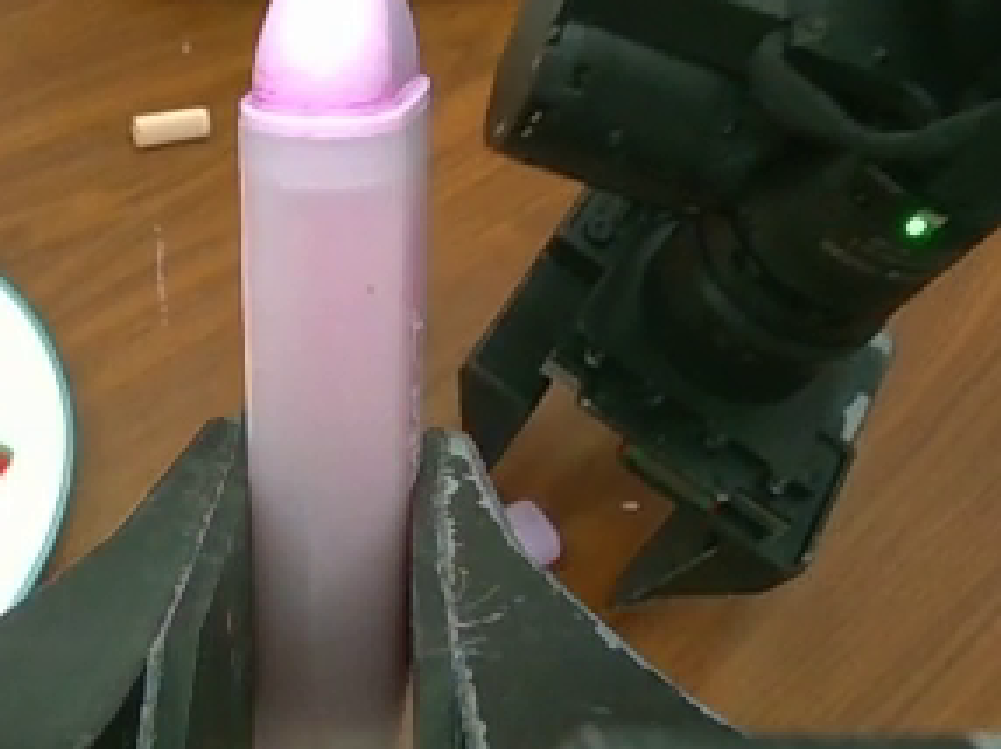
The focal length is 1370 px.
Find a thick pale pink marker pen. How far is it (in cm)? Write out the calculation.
Location: (330, 187)
Edge pixels: (243, 334), (421, 340)
Span in the image = sqrt((421 - 243)^2 + (340 - 334)^2) = 178 px
True span: about 1.5 cm
Depth = focal length * true span / span in the image = 1370 * 1.5 / 178 = 11.5 cm
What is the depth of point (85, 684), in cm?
8.0
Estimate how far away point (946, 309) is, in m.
0.57
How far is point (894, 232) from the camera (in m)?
0.30
